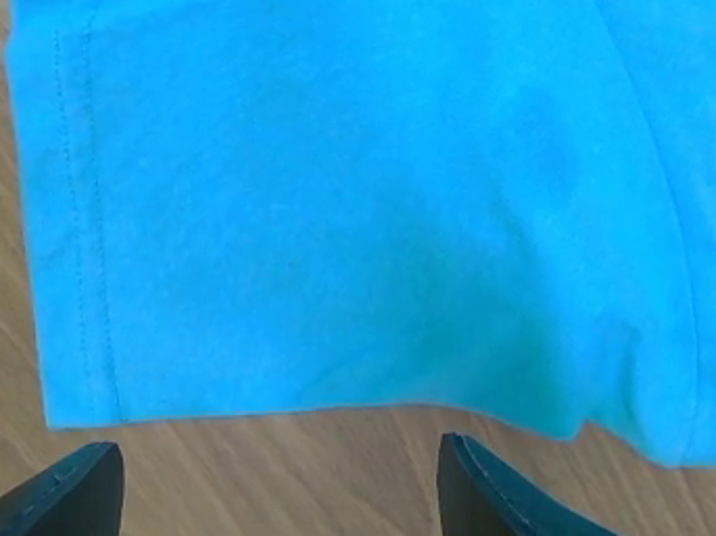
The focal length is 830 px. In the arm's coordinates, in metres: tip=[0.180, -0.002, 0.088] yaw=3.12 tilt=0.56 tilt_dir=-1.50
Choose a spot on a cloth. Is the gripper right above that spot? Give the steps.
Cloth: pixel (550, 136)
Going straight down, the gripper lands at: (301, 344)
Gap right in the image ≈ 0.058 m
Gap up in the image ≈ 0.051 m
Image right, in the arm's axes = (cos(yaw), sin(yaw)) = (cos(3.12), sin(3.12)) = (-1.000, 0.022)
Image up, in the arm's axes = (-sin(yaw), cos(yaw)) = (-0.022, -1.000)
Move = gap right × image right + gap up × image up = 0.058 × (-1.000, 0.022) + 0.051 × (-0.022, -1.000) = (-0.059, -0.050) m
Target = tip + move = (0.180, -0.002) + (-0.059, -0.050) = (0.121, -0.052) m
Distance to move = √((-0.059)² + (-0.050)²) = 0.077 m
Lined up (within 0.02 m)? 0.077 ≥ 0.02, so no
